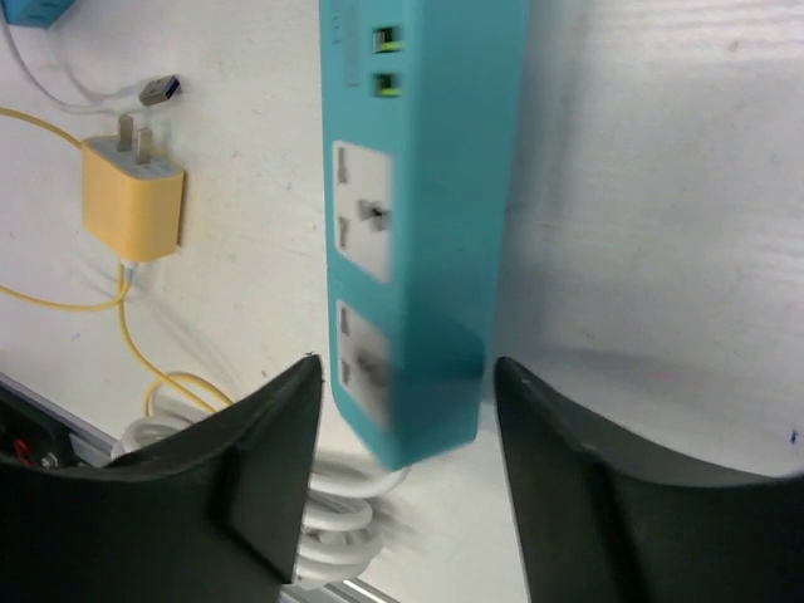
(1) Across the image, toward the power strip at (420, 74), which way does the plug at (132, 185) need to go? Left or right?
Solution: Right
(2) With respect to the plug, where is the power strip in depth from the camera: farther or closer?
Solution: Closer
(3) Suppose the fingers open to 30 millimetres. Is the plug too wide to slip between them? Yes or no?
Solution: Yes
